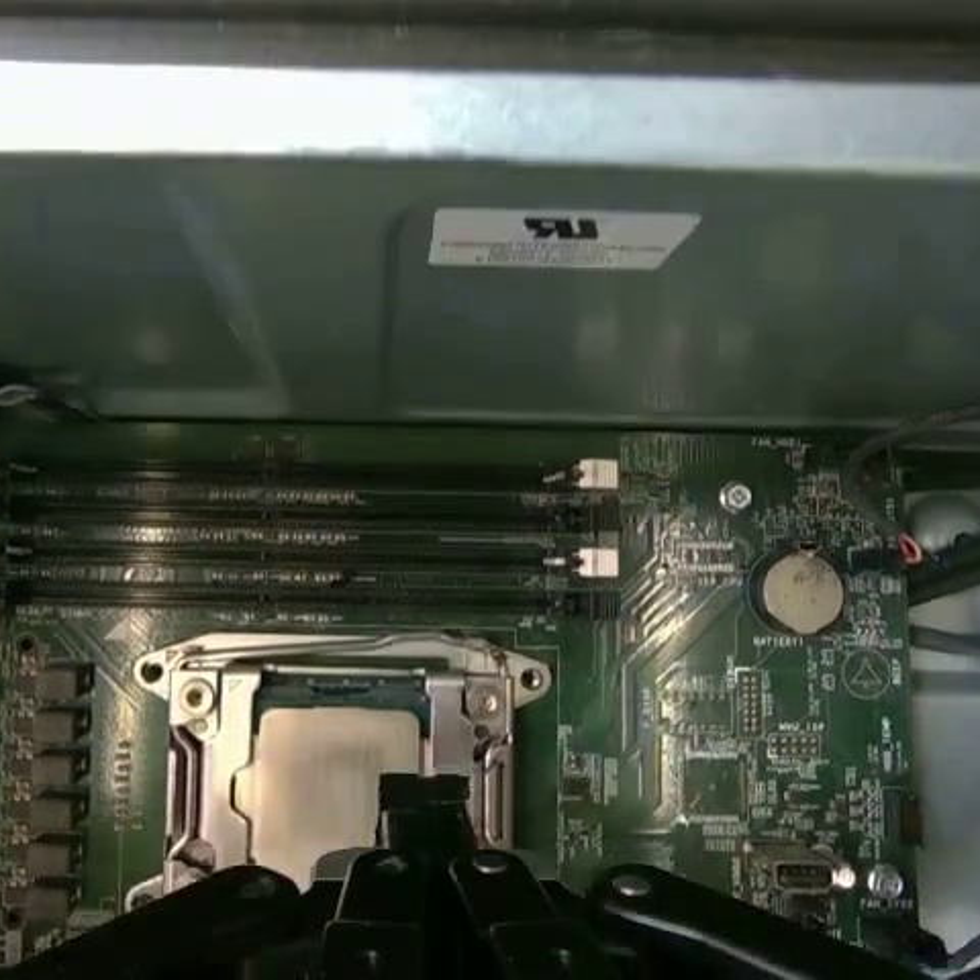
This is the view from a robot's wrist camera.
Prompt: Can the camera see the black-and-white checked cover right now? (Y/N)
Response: N

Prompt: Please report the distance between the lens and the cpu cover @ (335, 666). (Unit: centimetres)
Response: 19.8

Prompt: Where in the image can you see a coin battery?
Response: (797, 591)

